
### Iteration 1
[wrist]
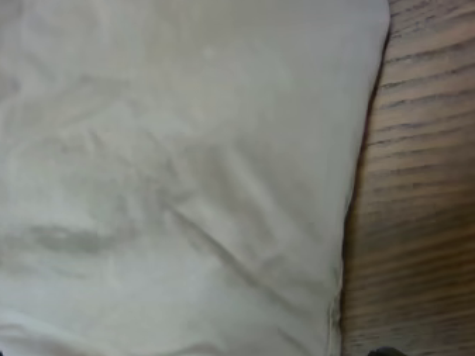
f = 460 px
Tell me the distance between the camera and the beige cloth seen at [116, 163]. In this image, the depth of the beige cloth seen at [116, 163] is roughly 241 mm.
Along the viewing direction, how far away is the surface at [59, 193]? The range from the camera to the surface at [59, 193] is 253 mm.

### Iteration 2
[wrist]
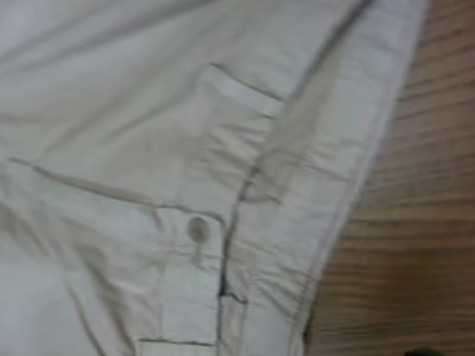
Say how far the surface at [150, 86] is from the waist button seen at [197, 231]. The distance separating the surface at [150, 86] and the waist button seen at [197, 231] is roughly 112 mm.
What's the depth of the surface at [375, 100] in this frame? From the lens, the surface at [375, 100] is about 293 mm away.
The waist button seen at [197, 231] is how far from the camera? The estimated depth of the waist button seen at [197, 231] from the camera is 313 mm.

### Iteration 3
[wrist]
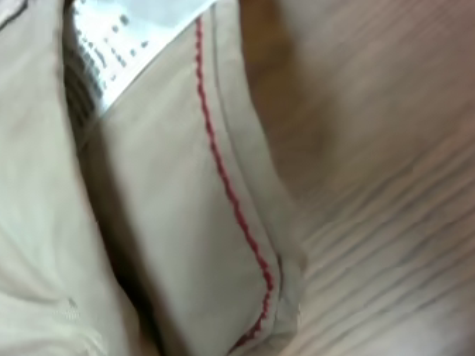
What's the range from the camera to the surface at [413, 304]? From the lens, the surface at [413, 304] is about 259 mm away.
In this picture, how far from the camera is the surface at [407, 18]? Along the camera's viewing axis, the surface at [407, 18] is 241 mm out.
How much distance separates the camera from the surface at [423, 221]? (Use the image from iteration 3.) The distance from the camera to the surface at [423, 221] is 253 mm.
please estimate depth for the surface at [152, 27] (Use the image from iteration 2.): The depth of the surface at [152, 27] is 333 mm.
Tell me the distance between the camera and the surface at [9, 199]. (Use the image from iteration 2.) Measured from the camera, the surface at [9, 199] is 357 mm away.
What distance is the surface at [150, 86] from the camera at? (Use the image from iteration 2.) Along the camera's viewing axis, the surface at [150, 86] is 332 mm out.
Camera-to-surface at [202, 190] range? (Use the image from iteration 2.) The surface at [202, 190] is at a depth of 317 mm.
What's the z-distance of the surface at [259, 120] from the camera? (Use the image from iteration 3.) The estimated depth of the surface at [259, 120] from the camera is 258 mm.
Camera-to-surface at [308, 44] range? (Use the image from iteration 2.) The distance from the camera to the surface at [308, 44] is 305 mm.
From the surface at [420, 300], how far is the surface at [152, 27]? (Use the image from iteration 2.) The segment joining the surface at [420, 300] and the surface at [152, 27] has a length of 254 mm.
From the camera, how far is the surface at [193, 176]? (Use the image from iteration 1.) The z-distance from the camera to the surface at [193, 176] is 228 mm.
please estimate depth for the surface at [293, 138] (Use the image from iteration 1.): The surface at [293, 138] lies at roughly 212 mm from the camera.
